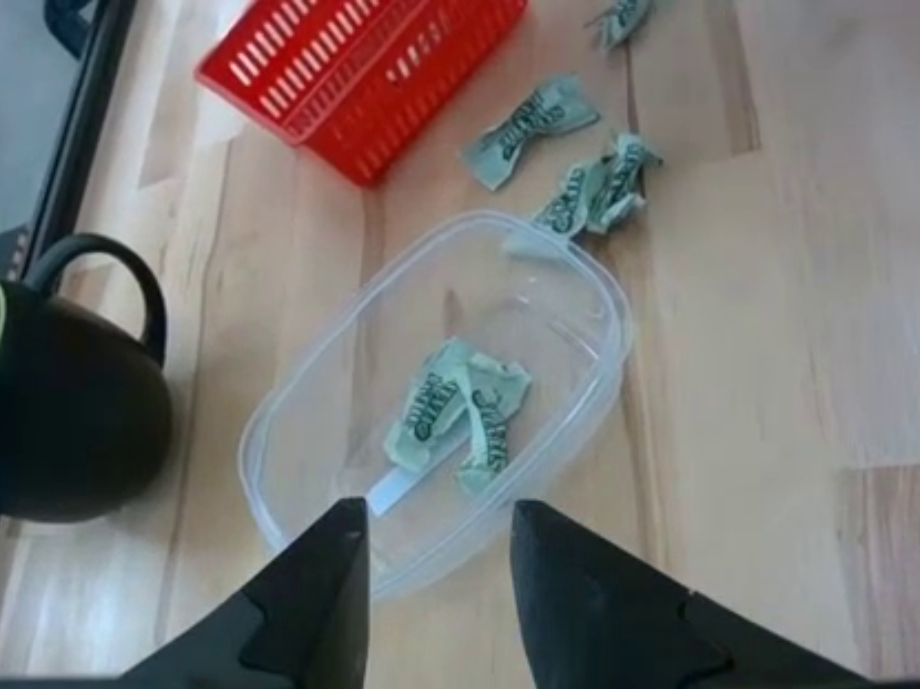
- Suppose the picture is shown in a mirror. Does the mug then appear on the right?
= yes
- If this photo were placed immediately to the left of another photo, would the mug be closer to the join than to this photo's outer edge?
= no
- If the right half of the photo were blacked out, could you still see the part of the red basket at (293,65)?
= yes
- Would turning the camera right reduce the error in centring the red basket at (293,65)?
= no
